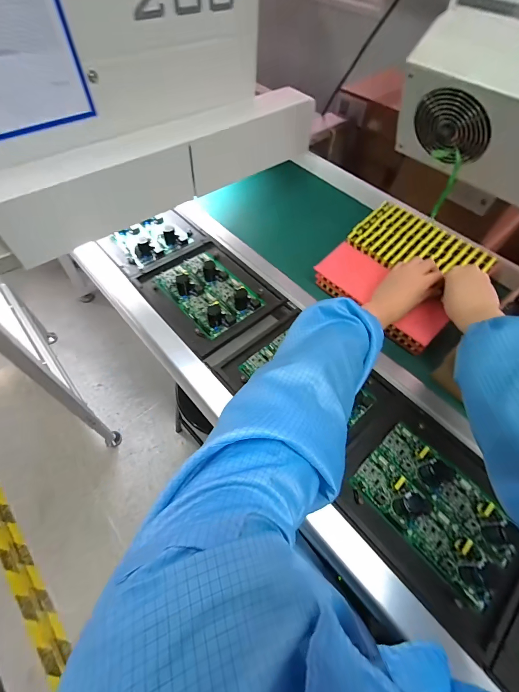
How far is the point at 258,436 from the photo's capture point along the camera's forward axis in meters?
0.239

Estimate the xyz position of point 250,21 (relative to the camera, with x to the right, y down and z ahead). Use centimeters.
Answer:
(-1.7, -61.4, 58.3)

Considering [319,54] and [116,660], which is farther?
[319,54]

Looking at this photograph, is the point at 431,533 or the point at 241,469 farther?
the point at 431,533

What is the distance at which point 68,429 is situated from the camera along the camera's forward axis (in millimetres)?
1167

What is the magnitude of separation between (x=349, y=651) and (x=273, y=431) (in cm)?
13.2

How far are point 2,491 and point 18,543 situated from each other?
0.650 feet

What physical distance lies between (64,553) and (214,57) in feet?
4.624

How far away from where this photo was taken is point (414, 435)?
530 mm

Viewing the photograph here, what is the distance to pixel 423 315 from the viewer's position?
57.5 centimetres

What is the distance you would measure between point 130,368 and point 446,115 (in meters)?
1.342

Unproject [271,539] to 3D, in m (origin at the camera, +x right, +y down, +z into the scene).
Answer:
(0.008, 0.128, 0.205)

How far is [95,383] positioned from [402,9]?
4.972 ft

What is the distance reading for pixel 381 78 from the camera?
2.567 ft

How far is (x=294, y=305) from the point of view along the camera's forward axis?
2.236 feet

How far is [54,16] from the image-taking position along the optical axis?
0.424m

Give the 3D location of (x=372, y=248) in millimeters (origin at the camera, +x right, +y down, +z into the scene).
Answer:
(233, -200, 634)

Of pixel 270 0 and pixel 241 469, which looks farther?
pixel 270 0

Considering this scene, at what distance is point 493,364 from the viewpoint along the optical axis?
34.7 centimetres

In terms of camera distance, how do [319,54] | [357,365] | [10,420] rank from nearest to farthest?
[357,365] < [10,420] < [319,54]

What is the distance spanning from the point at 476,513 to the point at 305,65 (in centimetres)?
213.4

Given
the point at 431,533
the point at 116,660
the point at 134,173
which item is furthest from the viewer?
the point at 134,173

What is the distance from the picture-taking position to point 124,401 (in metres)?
1.327
